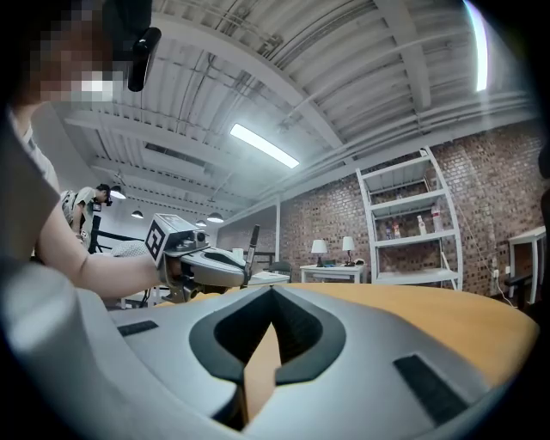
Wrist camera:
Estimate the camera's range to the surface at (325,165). The surface at (325,165) sits about 2.293 m away.
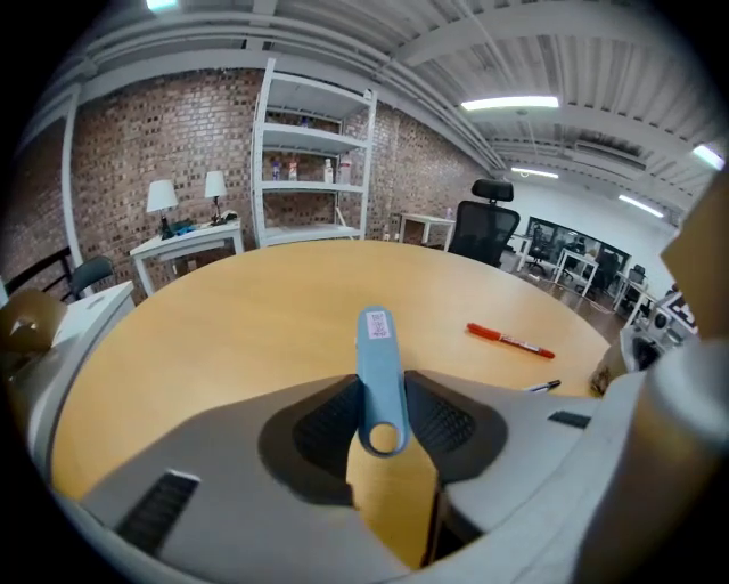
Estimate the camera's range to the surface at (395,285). The surface at (395,285) sits about 0.341 m away.
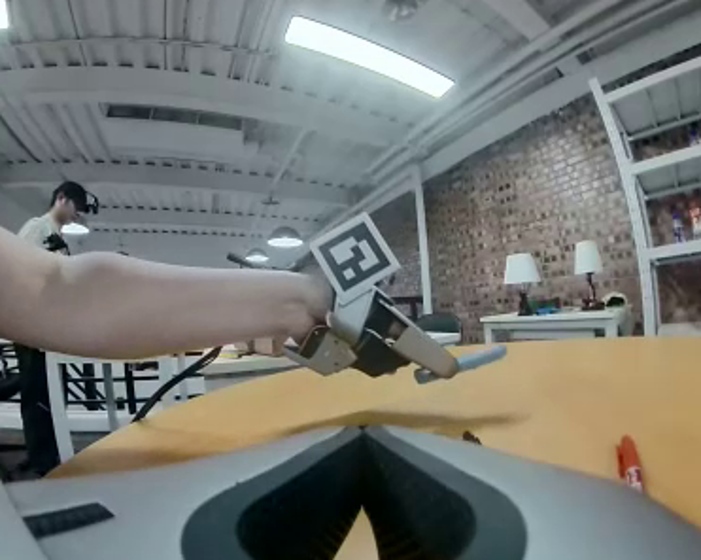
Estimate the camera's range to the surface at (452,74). The surface at (452,74) sits about 2.186 m away.
